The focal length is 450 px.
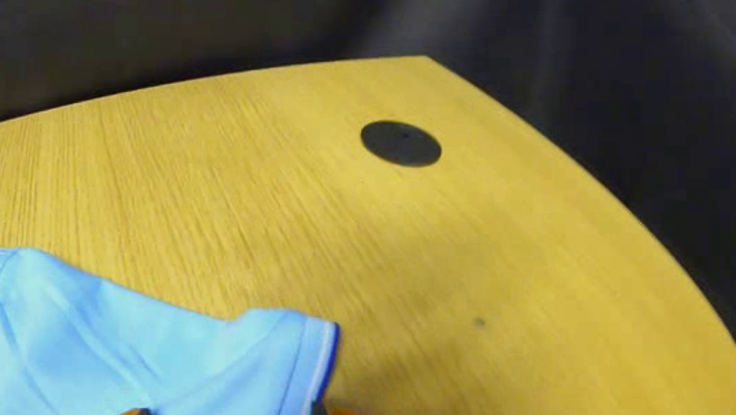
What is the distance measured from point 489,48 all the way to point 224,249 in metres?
0.485

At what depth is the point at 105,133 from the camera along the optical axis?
0.229 metres

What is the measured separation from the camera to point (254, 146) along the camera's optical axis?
24.2 centimetres

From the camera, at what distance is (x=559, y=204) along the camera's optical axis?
261mm

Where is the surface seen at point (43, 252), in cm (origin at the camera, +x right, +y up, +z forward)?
(-13.8, -2.1, 15.0)

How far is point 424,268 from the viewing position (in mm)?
197

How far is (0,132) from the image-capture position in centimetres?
21.4

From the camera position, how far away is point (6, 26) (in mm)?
192

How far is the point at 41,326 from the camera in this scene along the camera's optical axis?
12.7 centimetres

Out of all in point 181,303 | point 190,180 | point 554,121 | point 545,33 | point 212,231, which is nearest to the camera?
point 181,303

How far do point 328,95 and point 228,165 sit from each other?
0.114m

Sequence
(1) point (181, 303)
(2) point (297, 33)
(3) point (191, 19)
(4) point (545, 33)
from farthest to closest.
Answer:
(4) point (545, 33)
(2) point (297, 33)
(3) point (191, 19)
(1) point (181, 303)

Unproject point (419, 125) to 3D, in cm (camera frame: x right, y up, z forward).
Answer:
(3.7, 6.2, 29.6)

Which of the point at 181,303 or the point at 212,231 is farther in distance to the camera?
the point at 212,231

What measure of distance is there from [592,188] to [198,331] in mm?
274

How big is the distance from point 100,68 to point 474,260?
287mm

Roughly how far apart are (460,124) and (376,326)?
0.196 m

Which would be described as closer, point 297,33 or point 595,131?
point 297,33

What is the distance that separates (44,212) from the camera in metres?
0.173

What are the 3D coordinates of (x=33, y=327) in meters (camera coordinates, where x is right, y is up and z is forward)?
(-0.125, -0.053, 0.126)

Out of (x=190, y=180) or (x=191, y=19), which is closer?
(x=190, y=180)

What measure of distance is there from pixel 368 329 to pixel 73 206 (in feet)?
0.509

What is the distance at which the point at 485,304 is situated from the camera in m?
0.189
